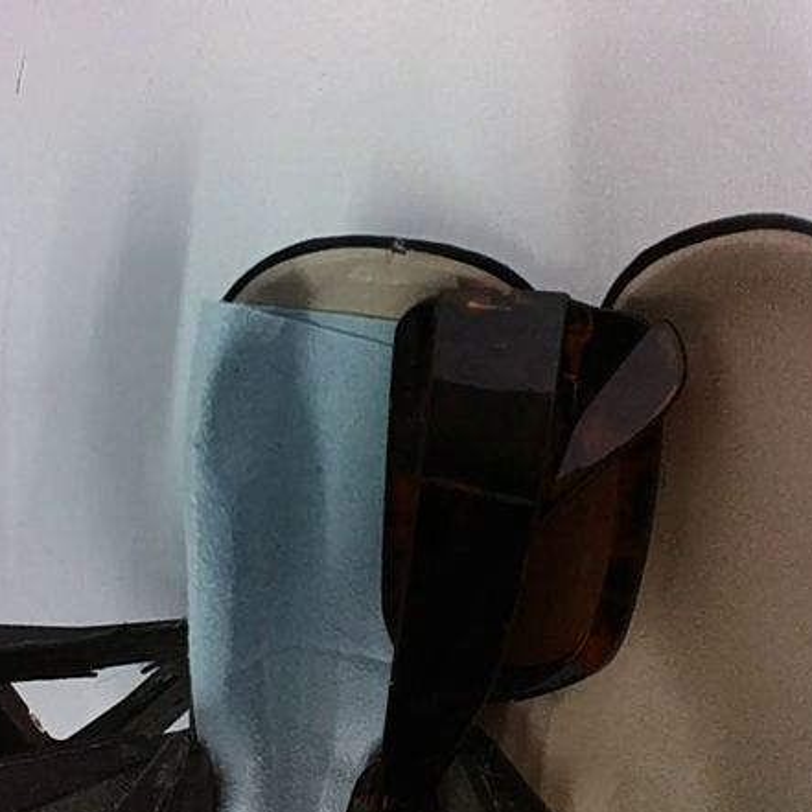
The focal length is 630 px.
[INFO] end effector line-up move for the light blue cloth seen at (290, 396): left by 0.5 cm, up by 5.6 cm
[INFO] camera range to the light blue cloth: 8.5 cm
